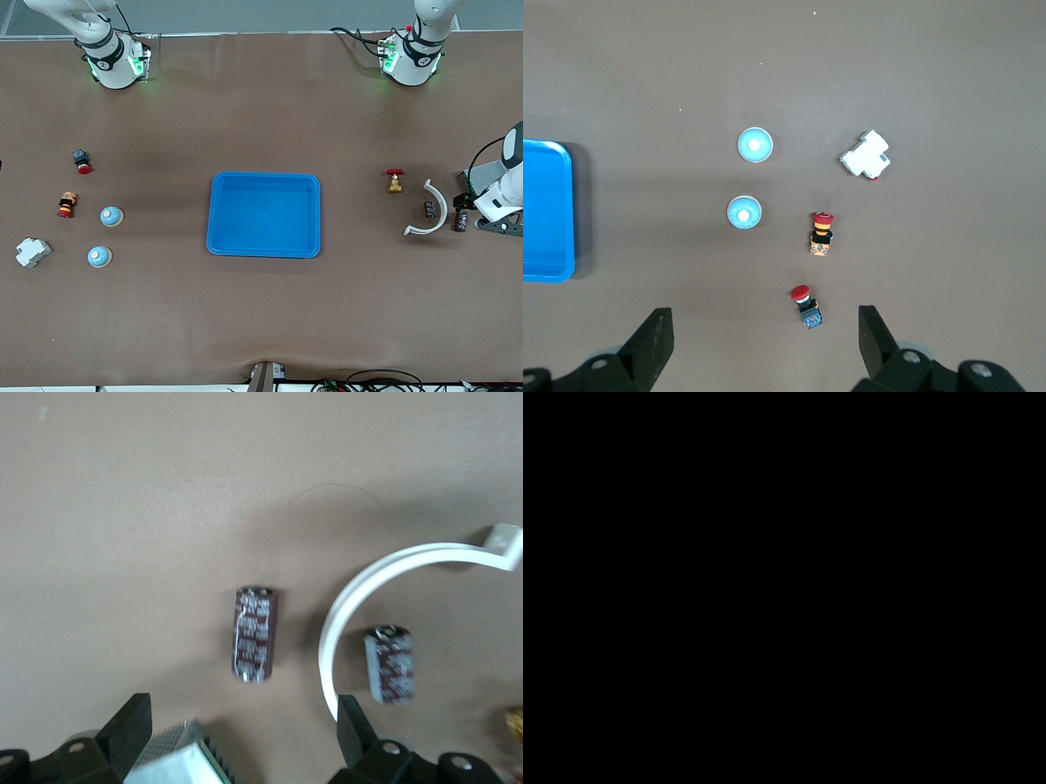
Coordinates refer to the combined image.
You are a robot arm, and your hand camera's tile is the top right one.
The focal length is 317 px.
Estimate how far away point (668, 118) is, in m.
0.576
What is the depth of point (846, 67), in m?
0.568
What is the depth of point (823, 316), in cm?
64.3
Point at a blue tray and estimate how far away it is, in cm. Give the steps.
Position in the image: (560, 271)
Edges: (549, 141), (549, 283)
Size in pixels = 283 - 141 = 142 px
Actual size: about 26.1 cm
Distance = focal length * actual size / size in pixels = 317 * 26.1 / 142 = 58.3 cm
